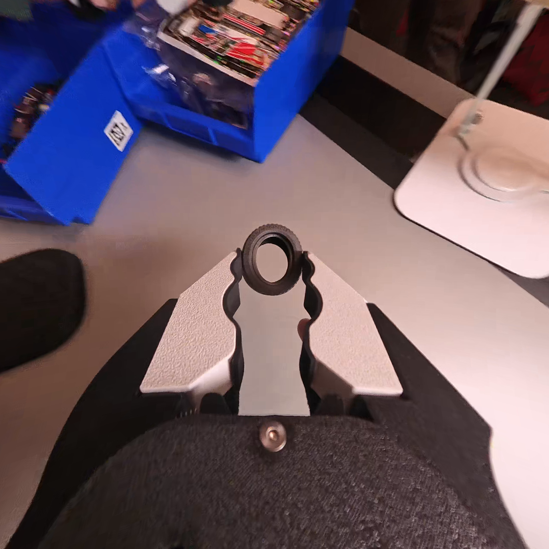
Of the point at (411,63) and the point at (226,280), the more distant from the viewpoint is the point at (411,63).
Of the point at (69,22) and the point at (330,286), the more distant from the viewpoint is the point at (69,22).
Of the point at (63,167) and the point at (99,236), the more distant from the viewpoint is the point at (99,236).
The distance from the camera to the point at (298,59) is 10.3 in.
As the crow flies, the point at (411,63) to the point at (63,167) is 19.8 in.
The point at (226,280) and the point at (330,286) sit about 1.9 in from each other.
